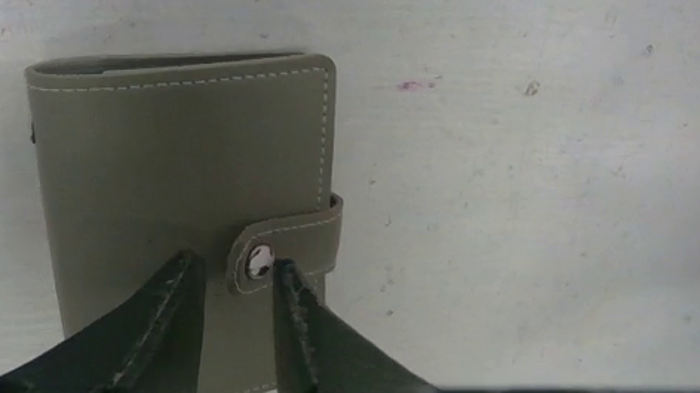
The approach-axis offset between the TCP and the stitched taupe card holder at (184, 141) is one inch.
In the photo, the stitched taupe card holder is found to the left of the gripper.
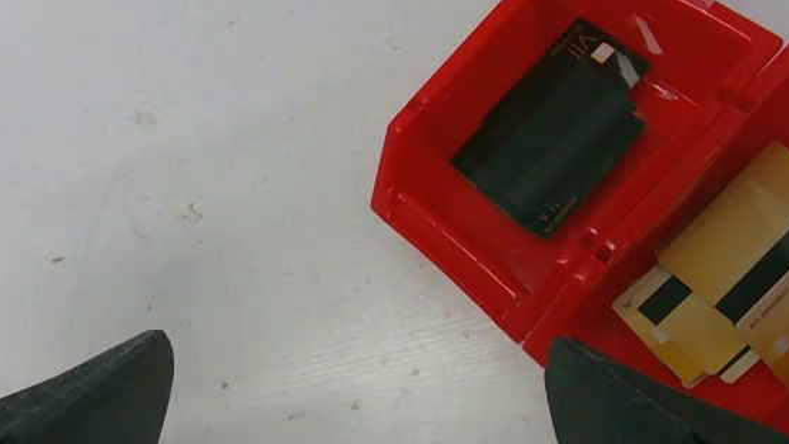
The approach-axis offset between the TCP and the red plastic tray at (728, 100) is six inches.
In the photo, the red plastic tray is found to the right of the gripper.
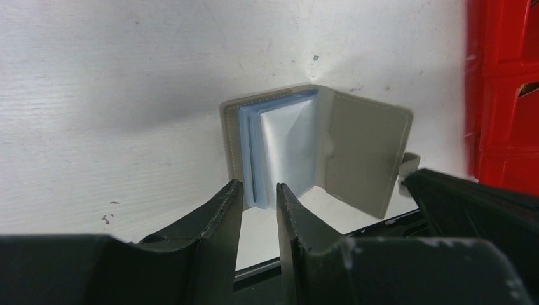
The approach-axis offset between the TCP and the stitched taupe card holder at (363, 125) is three inches.
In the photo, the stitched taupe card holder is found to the right of the gripper.
